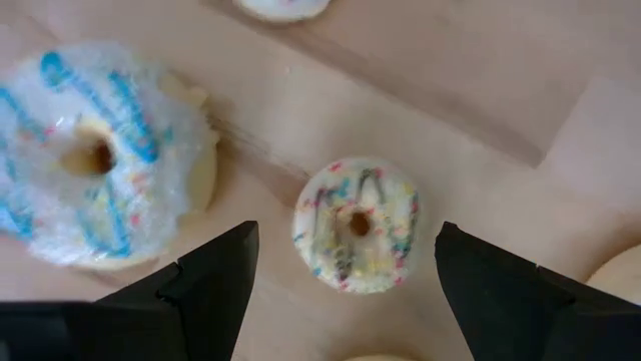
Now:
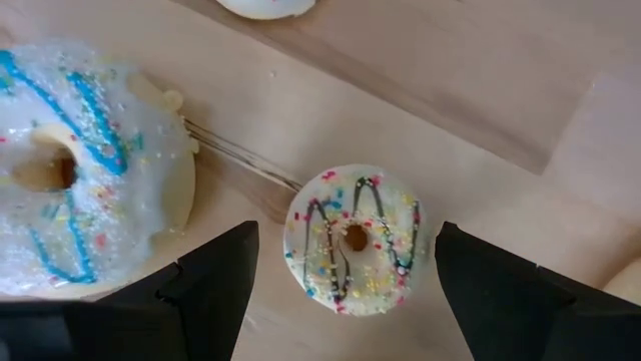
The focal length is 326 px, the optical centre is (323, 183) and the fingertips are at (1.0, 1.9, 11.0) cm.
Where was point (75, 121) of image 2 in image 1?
[113, 116]
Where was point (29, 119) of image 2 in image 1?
[73, 114]
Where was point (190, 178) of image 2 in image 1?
[212, 167]
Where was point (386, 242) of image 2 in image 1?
[386, 228]
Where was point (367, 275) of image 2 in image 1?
[368, 256]
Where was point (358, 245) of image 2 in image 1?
[361, 230]
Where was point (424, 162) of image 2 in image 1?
[425, 154]
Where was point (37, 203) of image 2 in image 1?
[81, 186]
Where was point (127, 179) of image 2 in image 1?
[158, 168]
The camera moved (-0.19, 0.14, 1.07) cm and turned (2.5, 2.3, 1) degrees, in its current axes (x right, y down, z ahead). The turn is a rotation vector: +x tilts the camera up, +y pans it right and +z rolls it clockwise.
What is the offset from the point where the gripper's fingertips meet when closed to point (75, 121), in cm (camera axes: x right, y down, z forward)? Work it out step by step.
In image 1: (113, 116)
Lens distortion: small
Corrected for the turn = (113, 116) rotated by (-2.5, -2.3, -1) degrees = (95, 133)
Disparity in x = 95 - 75 = 20 px
Pixels from centre = 95 - 323 = -228 px
Depth = (focal length * move right - pixels from centre * move ahead) / disparity = (326 * (-0.19) - (-228) * 1.07) / 20 = (-61.94 - (-243.96)) / 20 = 182.02 / 20 = 9.1 cm
Right of the camera = (x - centre x) * depth / focal length = (75 - 323) * 9.1 / 326 = -6.9 cm
Down from the camera = (y - centre y) * depth / focal length = (121 - 183) * 9.1 / 326 = -1.7 cm
Offset = (right, down, depth) - fingertips = (-6.9, -1.7, 9.1) - (1.0, 1.9, 11.0) = (-7.9, -3.6, -1.9) cm
Would closing now pinch that exact spot? no
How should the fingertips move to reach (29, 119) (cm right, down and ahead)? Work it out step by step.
In image 1: (73, 114)
Lens distortion: small
Corrected for the turn = (73, 114) rotated by (-2.5, -2.3, -1) degrees = (53, 131)
Disparity in x = 53 - 29 = 24 px
Pixels from centre = 53 - 323 = -270 px
Depth = (focal length * move right - pixels from centre * move ahead) / disparity = (326 * (-0.19) - (-270) * 1.07) / 24 = (-61.94 - (-288.9)) / 24 = 226.96 / 24 = 9.5 cm
Right of the camera ~ -8.7 cm
Down from the camera ~ -1.9 cm
Offset = (right, down, depth) - fingertips = (-8.7, -1.9, 9.5) - (1.0, 1.9, 11.0) = (-9.7, -3.8, -1.5) cm
Would closing now pinch that exact spot? no
